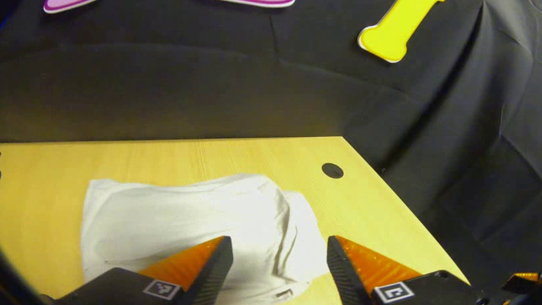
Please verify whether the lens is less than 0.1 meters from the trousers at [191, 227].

nope

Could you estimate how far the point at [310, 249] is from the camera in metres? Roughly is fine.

about 0.23 meters

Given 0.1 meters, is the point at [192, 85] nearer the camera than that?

nope

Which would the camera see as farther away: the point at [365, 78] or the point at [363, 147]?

the point at [363, 147]

